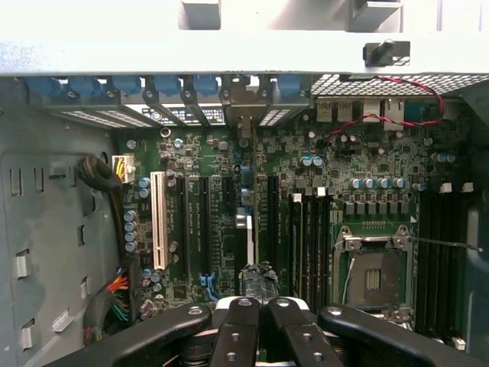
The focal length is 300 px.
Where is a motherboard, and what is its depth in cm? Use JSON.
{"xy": [311, 202], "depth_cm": 27.2}
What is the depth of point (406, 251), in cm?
28.3
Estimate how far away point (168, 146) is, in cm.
27.0
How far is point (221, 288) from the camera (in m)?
0.281
